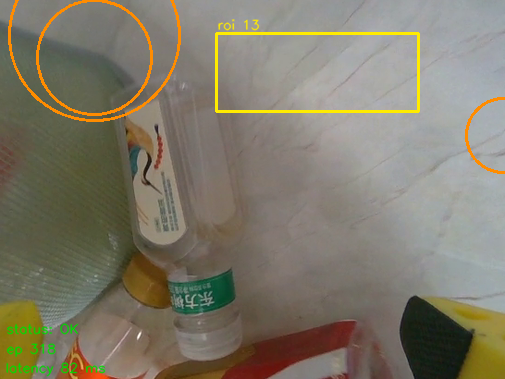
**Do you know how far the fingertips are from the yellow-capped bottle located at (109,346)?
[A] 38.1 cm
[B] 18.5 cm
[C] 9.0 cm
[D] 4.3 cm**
[B] 18.5 cm

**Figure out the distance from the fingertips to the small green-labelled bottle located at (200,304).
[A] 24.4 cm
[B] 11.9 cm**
[B] 11.9 cm

